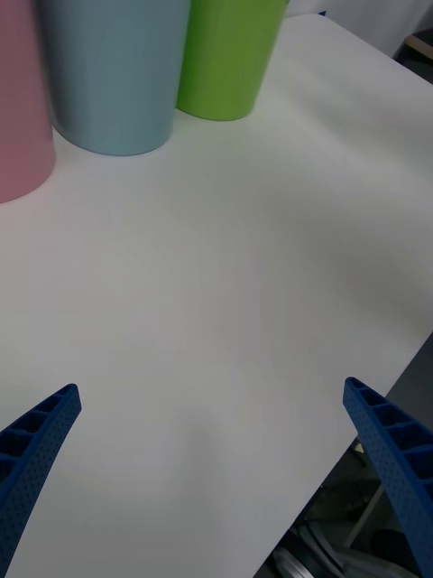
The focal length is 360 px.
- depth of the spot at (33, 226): 34 cm
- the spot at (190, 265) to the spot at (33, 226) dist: 16 cm
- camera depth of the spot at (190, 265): 37 cm
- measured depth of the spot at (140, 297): 33 cm
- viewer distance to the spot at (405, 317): 40 cm
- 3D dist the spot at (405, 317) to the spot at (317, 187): 21 cm
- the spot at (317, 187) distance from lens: 48 cm
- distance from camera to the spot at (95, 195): 38 cm
